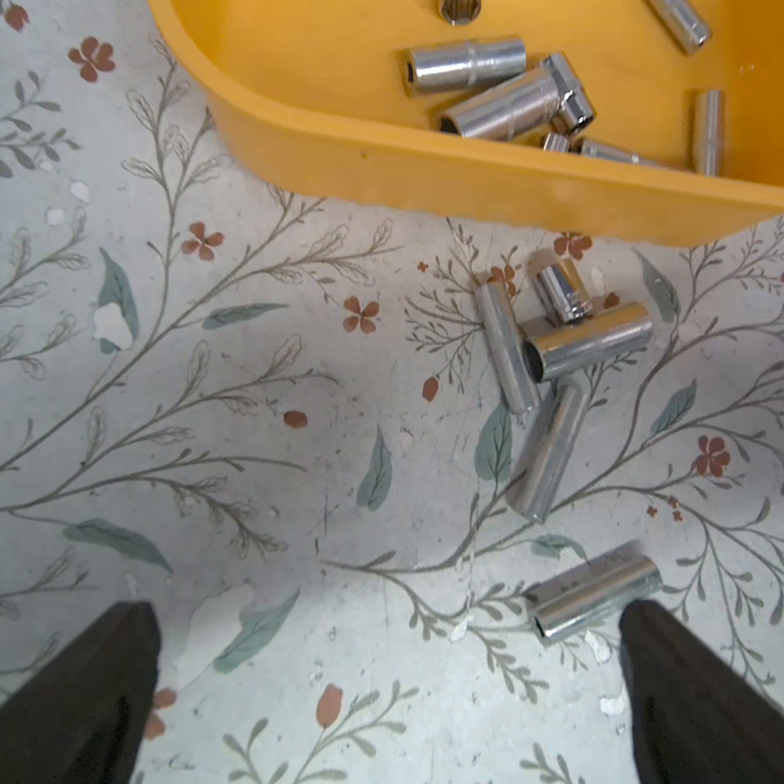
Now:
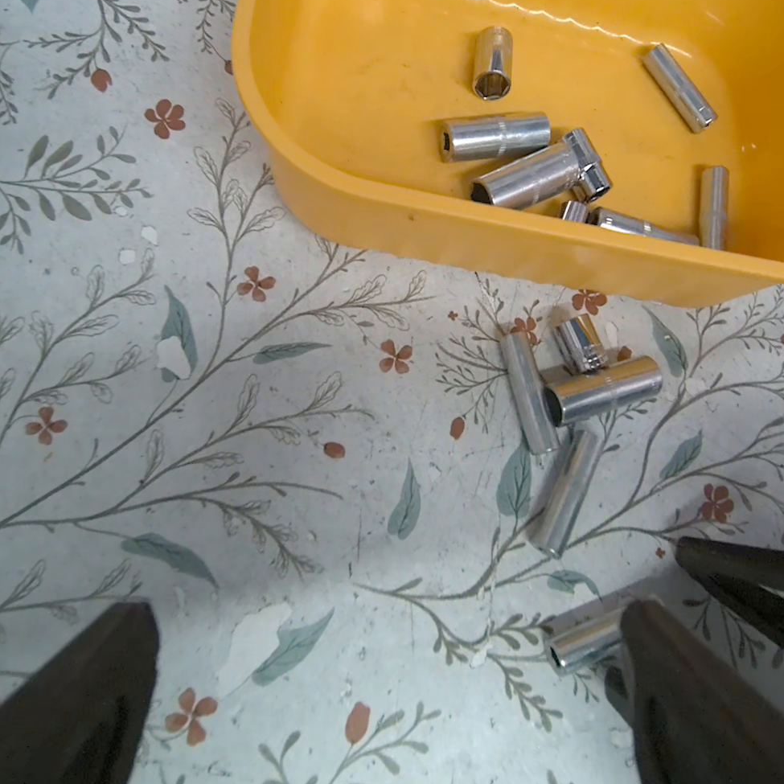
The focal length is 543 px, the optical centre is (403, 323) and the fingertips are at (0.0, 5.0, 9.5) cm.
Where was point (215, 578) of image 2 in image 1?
[169, 563]
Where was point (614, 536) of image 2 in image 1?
[602, 496]
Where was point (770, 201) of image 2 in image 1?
[771, 126]
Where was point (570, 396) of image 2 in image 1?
[552, 349]
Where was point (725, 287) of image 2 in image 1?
[722, 222]
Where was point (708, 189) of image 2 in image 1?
[702, 115]
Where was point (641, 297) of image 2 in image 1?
[629, 237]
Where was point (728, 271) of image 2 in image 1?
[726, 201]
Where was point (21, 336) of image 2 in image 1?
out of view
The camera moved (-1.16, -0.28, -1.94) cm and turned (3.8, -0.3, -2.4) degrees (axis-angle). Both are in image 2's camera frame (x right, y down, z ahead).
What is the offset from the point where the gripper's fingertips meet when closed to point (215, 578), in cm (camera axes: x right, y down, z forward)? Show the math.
Match in image 1: (169, 563)
Lens distortion: small
With the camera's turn undone = (169, 563) rotated by (-3.8, 0.3, 2.4) degrees = (154, 596)
Shift in x = 154 - 215 = -61 px
Pixels from centre = 154 - 403 = -249 px
Depth = (focal length · move right - pixels from centre · move ahead) / shift = (543 · (-1.16) - (-249) · (-1.94)) / (-61) = (-629.88 - 483.06) / (-61) = -1112.94 / (-61) = 18.2 cm
Right of the camera ≈ -6.3 cm
Down from the camera ≈ 8.0 cm
Offset = (right, down, depth) - fingertips = (-6.3, 8.0, 18.2) - (0.0, 5.0, 9.5) = (-6.3, 3.0, 8.7) cm
Between the fingers? no
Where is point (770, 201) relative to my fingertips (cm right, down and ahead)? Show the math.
Match in image 1: (771, 126)
Lens distortion: small, but non-square pixels can throw off triangulation
Depth by eye ≈ 25.6 cm
Right of the camera ≈ 17.4 cm
Down from the camera ≈ -5.4 cm
Offset = (right, down, depth) - fingertips = (17.4, -5.4, 25.6) - (0.0, 5.0, 9.5) = (17.4, -10.4, 16.1) cm
Between the fingers? no
